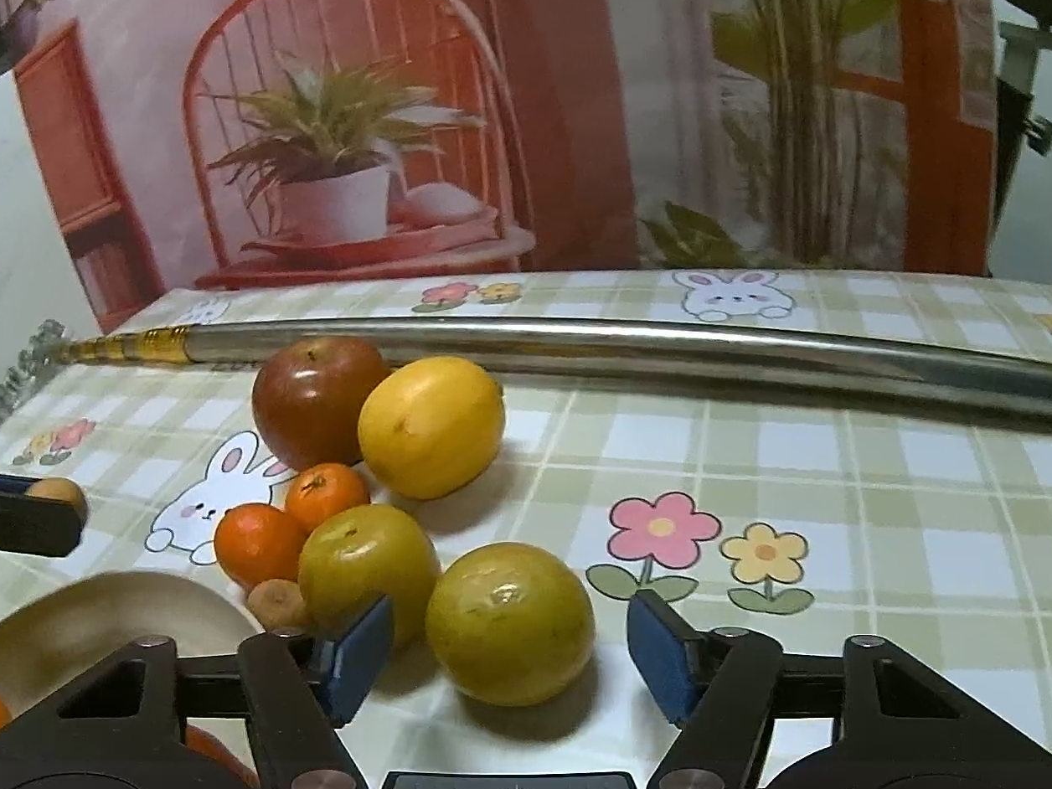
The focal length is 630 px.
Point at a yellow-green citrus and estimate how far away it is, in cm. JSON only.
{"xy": [509, 622], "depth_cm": 16.0}
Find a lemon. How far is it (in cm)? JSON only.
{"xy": [431, 426], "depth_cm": 23.5}
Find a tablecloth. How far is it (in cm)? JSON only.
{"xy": [915, 541], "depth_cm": 19.1}
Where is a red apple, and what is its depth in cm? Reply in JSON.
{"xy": [317, 399], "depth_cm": 26.0}
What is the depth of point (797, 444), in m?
0.245
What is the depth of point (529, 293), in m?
0.424
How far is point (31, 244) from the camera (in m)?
0.991
